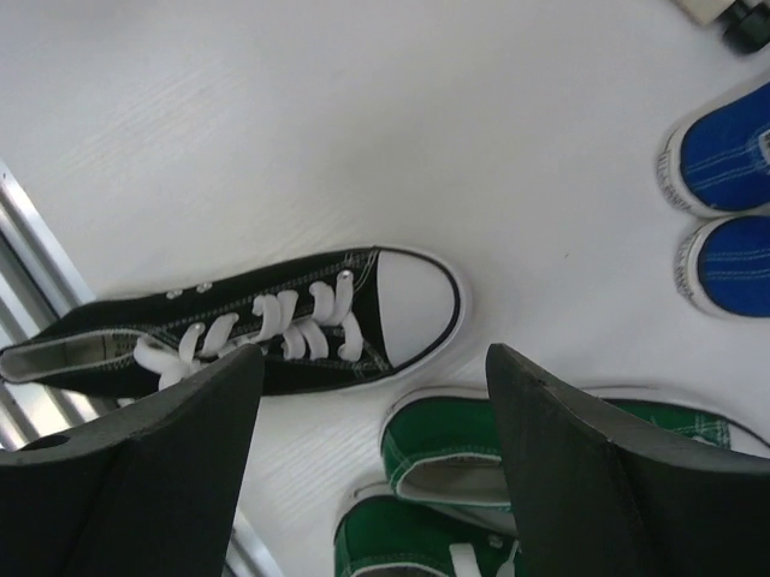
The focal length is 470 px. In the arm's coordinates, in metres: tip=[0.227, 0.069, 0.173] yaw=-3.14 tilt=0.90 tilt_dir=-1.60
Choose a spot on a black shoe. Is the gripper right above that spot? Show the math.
Black shoe: at (341, 319)
Going straight down, the gripper lands at: (366, 333)
Offset right in the image: about -0.014 m
Offset up in the image: about 0.008 m
Image right, in the arm's axes = (cos(yaw), sin(yaw)) = (cos(-3.14), sin(-3.14)) = (-1.000, -0.002)
Image up, in the arm's axes = (-sin(yaw), cos(yaw)) = (0.002, -1.000)
Move = offset right * image right + offset up * image up = -0.014 * (-1.000, -0.002) + 0.008 * (0.002, -1.000) = (0.014, -0.008) m
Target = tip + move = (0.227, 0.069) + (0.014, -0.008) = (0.241, 0.061) m
Length of the move = sqrt(0.014^2 + (-0.008)^2) = 0.016 m
Lined up (within 0.02 m)? 0.016 < 0.02, so yes
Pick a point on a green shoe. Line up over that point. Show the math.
Green shoe: at (386, 537)
Going straight down, the gripper lands at: (366, 333)
Offset right in the image: about 0.012 m
Offset up in the image: about -0.110 m
Image right, in the arm's axes = (cos(yaw), sin(yaw)) = (cos(-3.14), sin(-3.14)) = (-1.000, -0.002)
Image up, in the arm's axes = (-sin(yaw), cos(yaw)) = (0.002, -1.000)
Move = offset right * image right + offset up * image up = 0.012 * (-1.000, -0.002) + (-0.110) * (0.002, -1.000) = (-0.012, 0.110) m
Target = tip + move = (0.227, 0.069) + (-0.012, 0.110) = (0.215, 0.179) m
Length of the move = sqrt((-0.012)^2 + 0.110^2) = 0.111 m
Lined up to begin with (within 0.02 m)? 0.111 >= 0.02, so no
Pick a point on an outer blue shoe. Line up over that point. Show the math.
Outer blue shoe: at (723, 263)
Going straight down, the gripper lands at: (366, 333)
Offset right in the image: about 0.211 m
Offset up in the image: about 0.043 m
Image right, in the arm's axes = (cos(yaw), sin(yaw)) = (cos(-3.14), sin(-3.14)) = (-1.000, -0.002)
Image up, in the arm's axes = (-sin(yaw), cos(yaw)) = (0.002, -1.000)
Move = offset right * image right + offset up * image up = 0.211 * (-1.000, -0.002) + 0.043 * (0.002, -1.000) = (-0.211, -0.043) m
Target = tip + move = (0.227, 0.069) + (-0.211, -0.043) = (0.016, 0.026) m
Length of the move = sqrt((-0.211)^2 + (-0.043)^2) = 0.215 m
Lined up to begin with (within 0.02 m)? 0.215 >= 0.02, so no
